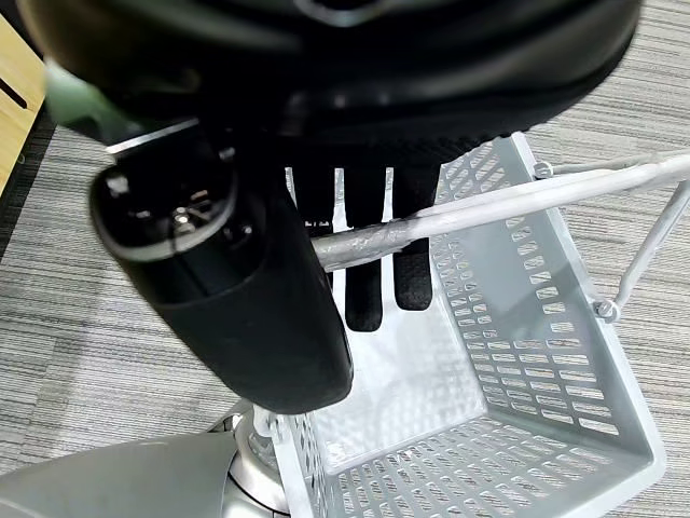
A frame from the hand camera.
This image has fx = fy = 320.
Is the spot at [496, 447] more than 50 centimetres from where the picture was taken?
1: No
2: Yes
1
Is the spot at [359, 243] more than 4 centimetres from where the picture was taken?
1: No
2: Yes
2
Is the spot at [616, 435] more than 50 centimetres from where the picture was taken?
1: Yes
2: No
2
